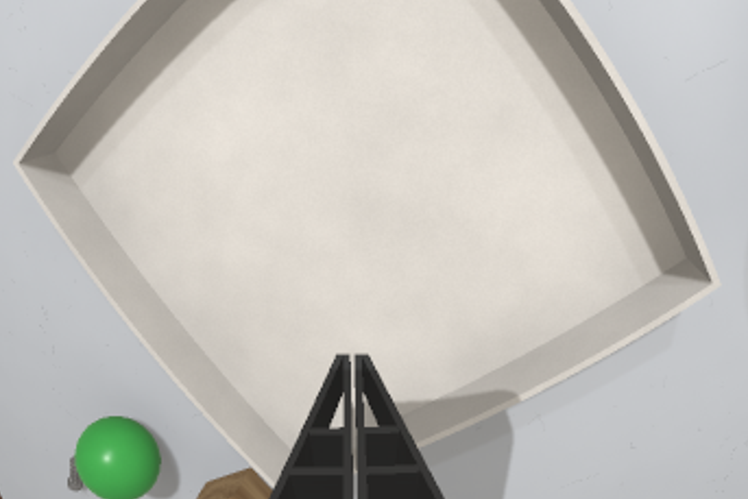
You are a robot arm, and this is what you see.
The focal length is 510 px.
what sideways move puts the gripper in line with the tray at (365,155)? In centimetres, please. Roughly 0.5 centimetres right.
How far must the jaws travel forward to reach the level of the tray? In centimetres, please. 6.0 centimetres along the approach axis.
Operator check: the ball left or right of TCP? Left, judging by the image.
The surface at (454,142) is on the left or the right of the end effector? Right, as far as I can tell.
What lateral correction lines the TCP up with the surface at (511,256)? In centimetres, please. About 4.8 centimetres right, I think.
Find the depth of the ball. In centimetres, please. I'd estimate 18.2 centimetres.
